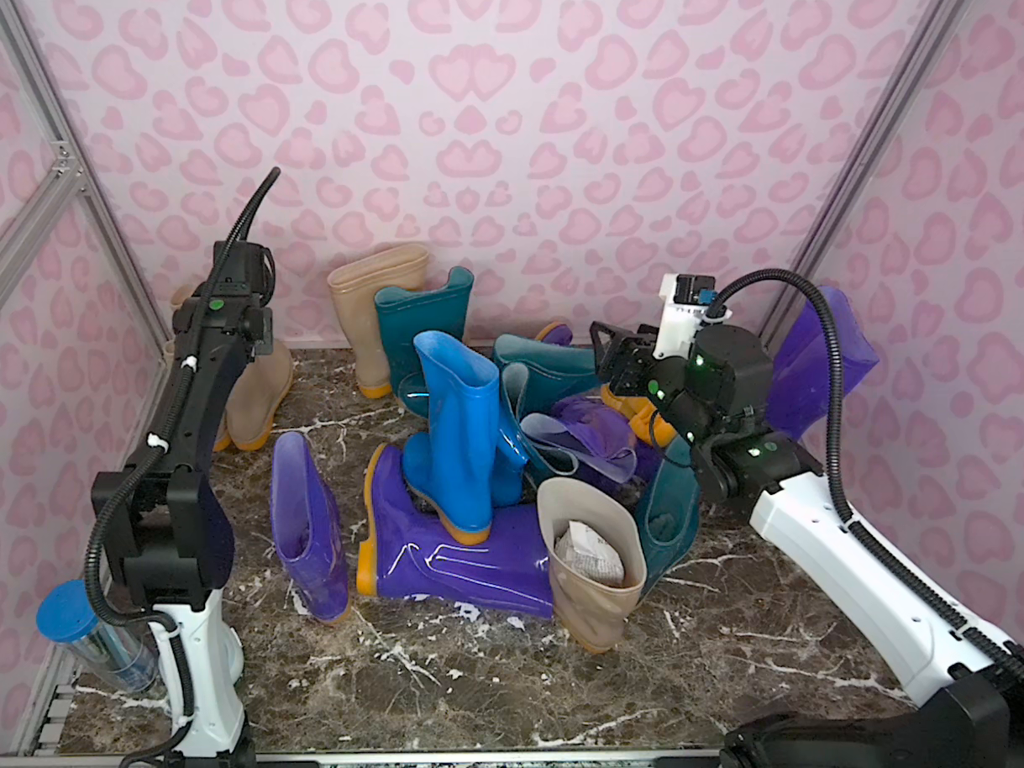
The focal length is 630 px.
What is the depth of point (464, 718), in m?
0.807
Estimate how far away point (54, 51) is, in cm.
85.9
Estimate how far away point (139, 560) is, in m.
0.548
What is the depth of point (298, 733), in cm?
79.8
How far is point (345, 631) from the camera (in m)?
0.880
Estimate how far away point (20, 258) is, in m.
0.809
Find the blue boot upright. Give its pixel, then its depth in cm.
(465, 464), 81.0 cm
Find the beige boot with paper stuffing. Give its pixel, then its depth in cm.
(594, 533), 74.8 cm
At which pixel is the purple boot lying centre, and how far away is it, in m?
(405, 553), 0.877 m
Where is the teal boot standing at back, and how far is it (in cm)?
(404, 313), 94.2 cm
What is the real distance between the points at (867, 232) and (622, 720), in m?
0.831
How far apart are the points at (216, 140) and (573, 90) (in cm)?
53.7
